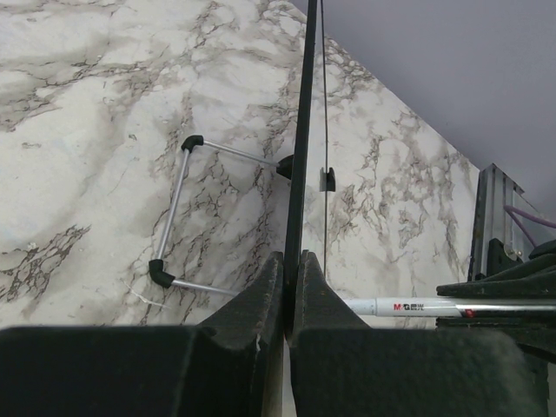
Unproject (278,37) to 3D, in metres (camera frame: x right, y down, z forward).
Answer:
(0.002, -0.263, 0.584)

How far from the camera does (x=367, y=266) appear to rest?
416mm

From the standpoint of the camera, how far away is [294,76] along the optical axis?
550mm

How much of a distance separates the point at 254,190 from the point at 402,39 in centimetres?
45.6

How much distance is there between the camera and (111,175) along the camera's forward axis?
1.088ft

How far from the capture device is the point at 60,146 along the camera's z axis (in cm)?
32.3

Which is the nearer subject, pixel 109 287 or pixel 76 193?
pixel 109 287

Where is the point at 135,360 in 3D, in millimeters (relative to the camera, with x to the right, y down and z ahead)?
(-12, 13, 33)

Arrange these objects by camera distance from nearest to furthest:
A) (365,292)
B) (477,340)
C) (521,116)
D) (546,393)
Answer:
(477,340) → (365,292) → (546,393) → (521,116)

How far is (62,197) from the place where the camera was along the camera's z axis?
0.302 meters

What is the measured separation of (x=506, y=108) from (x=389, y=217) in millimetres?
366

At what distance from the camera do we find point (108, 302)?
0.908 ft

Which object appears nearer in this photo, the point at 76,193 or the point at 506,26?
the point at 76,193

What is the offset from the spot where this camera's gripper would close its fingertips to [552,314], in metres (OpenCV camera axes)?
(0.116, 0.026, 0.006)

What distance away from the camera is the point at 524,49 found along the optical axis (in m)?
0.579

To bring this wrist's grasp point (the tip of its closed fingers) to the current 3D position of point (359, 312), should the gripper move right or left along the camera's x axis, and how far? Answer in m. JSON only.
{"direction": "right", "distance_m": 0.035}

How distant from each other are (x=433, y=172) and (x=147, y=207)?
0.460 m

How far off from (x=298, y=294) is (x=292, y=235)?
0.039m

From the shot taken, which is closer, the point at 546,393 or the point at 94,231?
the point at 94,231

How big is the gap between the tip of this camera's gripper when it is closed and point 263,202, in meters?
0.248

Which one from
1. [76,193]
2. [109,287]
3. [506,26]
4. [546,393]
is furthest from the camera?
[506,26]

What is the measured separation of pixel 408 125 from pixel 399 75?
11.8 cm

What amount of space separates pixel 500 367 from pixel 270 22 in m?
0.646

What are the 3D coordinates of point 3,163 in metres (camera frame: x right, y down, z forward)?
(-0.202, -0.033, 0.296)

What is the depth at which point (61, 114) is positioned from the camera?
34.0 cm

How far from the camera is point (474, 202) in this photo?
61.5cm

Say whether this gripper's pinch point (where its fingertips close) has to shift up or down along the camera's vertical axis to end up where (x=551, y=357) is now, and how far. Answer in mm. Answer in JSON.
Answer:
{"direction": "down", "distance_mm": 55}
